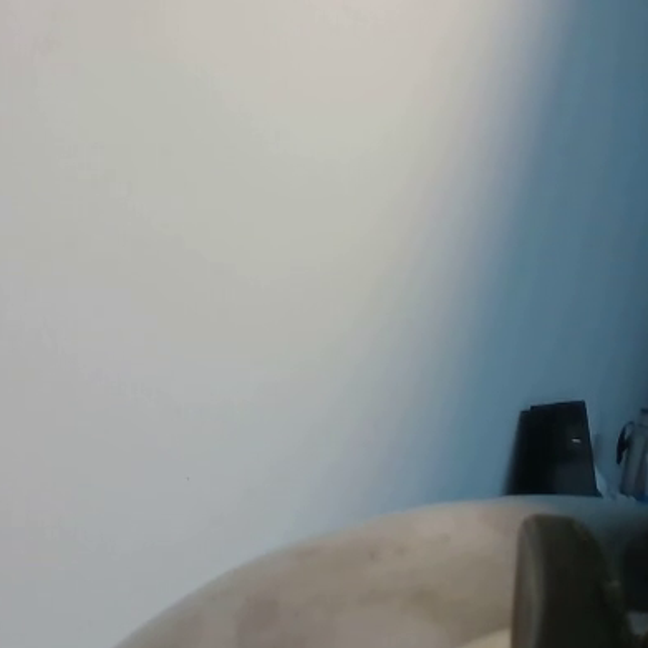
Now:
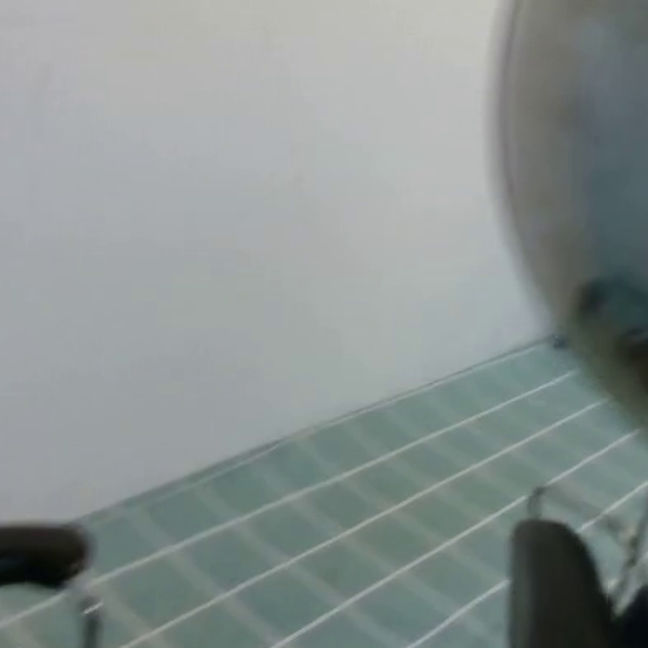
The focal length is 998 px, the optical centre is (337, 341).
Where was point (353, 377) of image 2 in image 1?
out of view
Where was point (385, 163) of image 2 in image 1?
[74, 533]
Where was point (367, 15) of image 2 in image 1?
[45, 399]
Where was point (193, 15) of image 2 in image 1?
out of view
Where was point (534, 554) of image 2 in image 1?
on the gripper
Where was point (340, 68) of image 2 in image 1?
[20, 450]
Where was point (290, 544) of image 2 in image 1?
out of view
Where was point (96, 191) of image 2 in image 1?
out of view
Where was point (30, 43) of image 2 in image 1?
out of view
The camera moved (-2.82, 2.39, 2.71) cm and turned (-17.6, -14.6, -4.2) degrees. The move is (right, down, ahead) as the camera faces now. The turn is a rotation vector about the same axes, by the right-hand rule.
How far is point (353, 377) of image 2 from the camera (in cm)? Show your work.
Match in image 1: out of view, so can't triangulate
Depth by eye: about 66.8 cm
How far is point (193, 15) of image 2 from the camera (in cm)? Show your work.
Match in image 1: out of view, so can't triangulate
Depth by eye: about 44.5 cm
